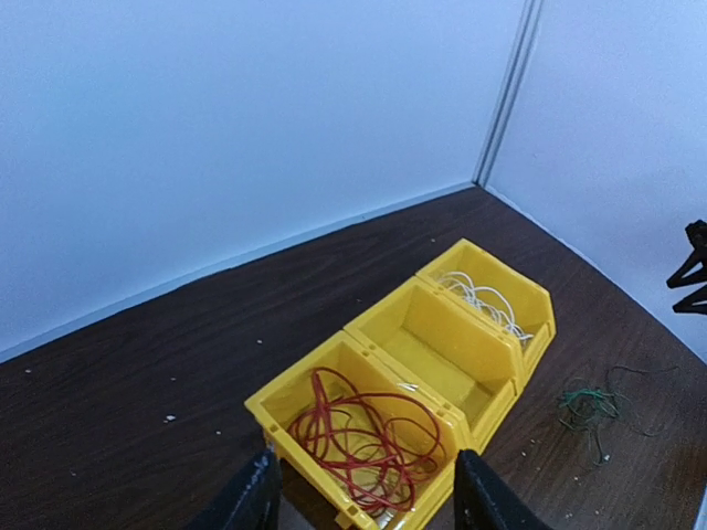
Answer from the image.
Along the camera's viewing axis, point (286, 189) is 527mm out.
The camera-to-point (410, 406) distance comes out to 314mm.
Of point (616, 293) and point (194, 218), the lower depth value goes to point (194, 218).
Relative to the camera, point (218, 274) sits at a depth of 490mm.
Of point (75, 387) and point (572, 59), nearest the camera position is point (75, 387).
